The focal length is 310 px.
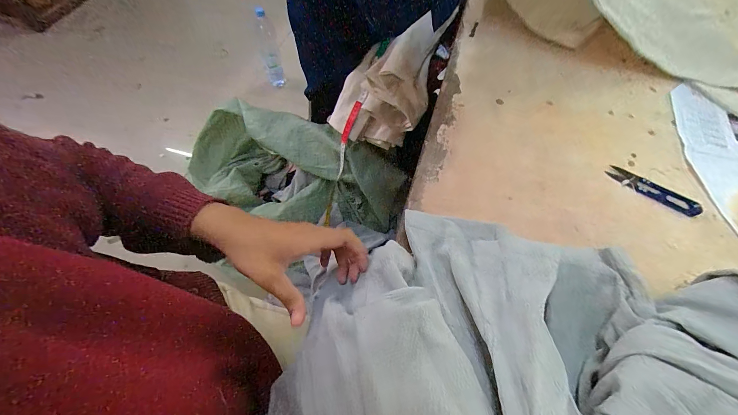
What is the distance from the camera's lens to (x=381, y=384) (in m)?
0.210

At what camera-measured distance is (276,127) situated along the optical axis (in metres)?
0.779

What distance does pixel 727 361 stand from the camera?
0.771ft

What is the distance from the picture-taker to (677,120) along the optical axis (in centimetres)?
44.7

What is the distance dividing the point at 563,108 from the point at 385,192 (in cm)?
42.6

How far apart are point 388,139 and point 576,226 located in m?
0.418

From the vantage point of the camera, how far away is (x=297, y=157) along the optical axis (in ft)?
2.563

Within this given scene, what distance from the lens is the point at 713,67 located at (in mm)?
491

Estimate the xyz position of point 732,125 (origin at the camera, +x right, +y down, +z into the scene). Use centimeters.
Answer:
(53.3, -12.0, 45.5)

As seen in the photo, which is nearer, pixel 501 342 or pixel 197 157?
pixel 501 342

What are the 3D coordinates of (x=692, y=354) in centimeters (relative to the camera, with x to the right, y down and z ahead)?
(24.7, 11.2, 23.7)

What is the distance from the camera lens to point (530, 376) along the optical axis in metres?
0.219

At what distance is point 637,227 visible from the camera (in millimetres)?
367

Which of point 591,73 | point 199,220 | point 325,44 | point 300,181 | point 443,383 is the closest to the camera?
point 443,383

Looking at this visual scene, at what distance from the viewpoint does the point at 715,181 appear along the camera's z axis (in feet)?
1.307

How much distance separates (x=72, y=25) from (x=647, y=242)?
233.0 centimetres

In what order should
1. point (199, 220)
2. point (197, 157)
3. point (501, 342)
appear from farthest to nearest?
point (197, 157)
point (199, 220)
point (501, 342)

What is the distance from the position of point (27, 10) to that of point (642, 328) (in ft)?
7.785

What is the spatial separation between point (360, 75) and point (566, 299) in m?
0.541

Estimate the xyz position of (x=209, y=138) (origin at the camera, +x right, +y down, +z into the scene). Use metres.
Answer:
(-0.468, -0.203, 0.915)

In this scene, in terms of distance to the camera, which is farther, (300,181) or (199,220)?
(300,181)

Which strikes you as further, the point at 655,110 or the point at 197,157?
the point at 197,157

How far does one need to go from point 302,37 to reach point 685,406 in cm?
73.6
